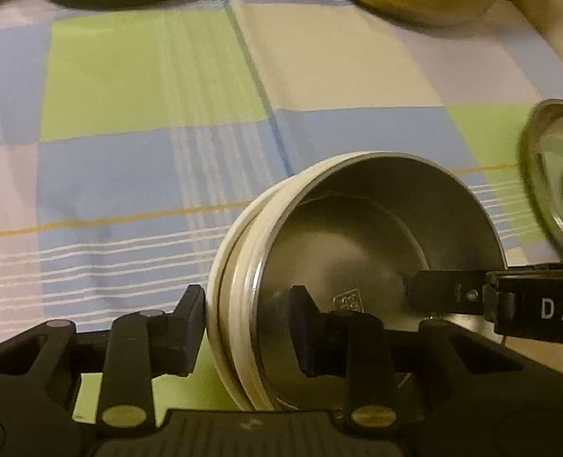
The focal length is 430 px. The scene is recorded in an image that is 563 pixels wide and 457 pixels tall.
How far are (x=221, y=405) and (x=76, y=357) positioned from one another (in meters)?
0.147

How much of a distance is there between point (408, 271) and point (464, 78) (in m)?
0.302

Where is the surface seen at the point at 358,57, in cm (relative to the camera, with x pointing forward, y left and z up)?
(37.4, -7.5, 15.9)

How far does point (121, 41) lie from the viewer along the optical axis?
326 mm

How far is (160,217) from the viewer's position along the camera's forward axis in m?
0.265

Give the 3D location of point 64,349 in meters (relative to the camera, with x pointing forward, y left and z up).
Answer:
(0.082, 0.047, -0.028)

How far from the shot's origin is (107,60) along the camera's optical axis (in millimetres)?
313

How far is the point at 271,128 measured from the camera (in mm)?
315

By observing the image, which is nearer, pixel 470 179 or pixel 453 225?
pixel 453 225

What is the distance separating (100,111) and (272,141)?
0.132 metres

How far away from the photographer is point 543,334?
116mm

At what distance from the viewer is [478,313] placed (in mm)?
151

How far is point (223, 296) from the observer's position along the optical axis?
13.7 centimetres

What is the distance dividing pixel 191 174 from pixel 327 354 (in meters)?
0.204

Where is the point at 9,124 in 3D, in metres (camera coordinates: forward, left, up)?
(0.266, 0.203, 0.075)

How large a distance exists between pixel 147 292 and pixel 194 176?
3.44 inches

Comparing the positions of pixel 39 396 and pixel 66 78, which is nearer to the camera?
pixel 39 396

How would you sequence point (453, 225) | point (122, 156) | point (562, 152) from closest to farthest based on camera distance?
1. point (453, 225)
2. point (122, 156)
3. point (562, 152)

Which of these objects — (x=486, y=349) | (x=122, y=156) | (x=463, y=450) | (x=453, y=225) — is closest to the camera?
(x=463, y=450)

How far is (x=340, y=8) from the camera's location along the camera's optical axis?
15.99 inches

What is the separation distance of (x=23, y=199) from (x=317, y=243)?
0.648ft

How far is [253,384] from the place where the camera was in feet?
0.419

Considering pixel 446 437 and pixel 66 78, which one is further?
pixel 66 78
